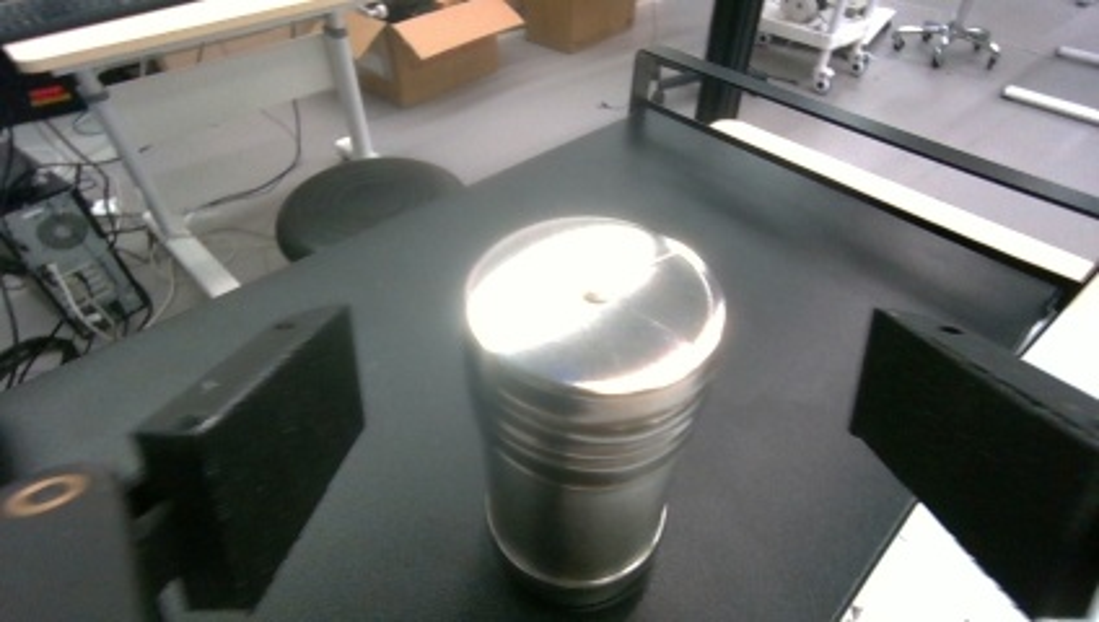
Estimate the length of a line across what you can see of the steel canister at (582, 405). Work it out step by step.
True span ≈ 3.2 cm
Endpoints: (480, 374), (683, 437)
Span in pixels = √((683 - 480)² + (437 - 374)²) = 213 px
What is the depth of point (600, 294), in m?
0.08
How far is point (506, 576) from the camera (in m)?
0.13
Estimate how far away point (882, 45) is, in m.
2.76
